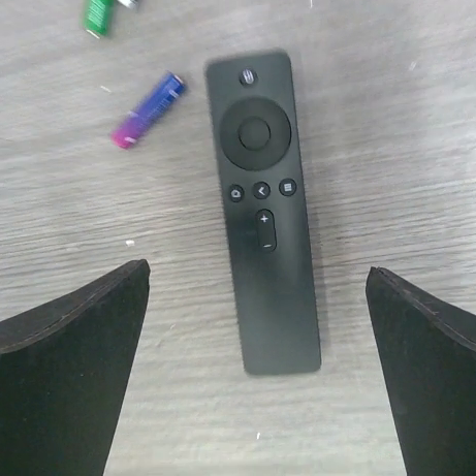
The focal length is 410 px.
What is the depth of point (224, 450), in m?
0.22
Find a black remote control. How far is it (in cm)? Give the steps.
Pixel: (249, 88)
Edge pixels: (246, 54), (285, 373)
Apparent size = sqrt((285 - 246)^2 + (373 - 54)^2) = 321 px
True size: about 14.8 cm
Depth = focal length * true size / apparent size = 410 * 14.8 / 321 = 18.9 cm
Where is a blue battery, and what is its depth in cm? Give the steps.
Pixel: (169, 89)
Edge pixels: (117, 144), (179, 79)
Apparent size = sqrt((179 - 117)^2 + (144 - 79)^2) = 90 px
True size: about 4.3 cm
Depth = focal length * true size / apparent size = 410 * 4.3 / 90 = 19.6 cm
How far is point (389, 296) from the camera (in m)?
0.12
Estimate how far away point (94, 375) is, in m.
0.10
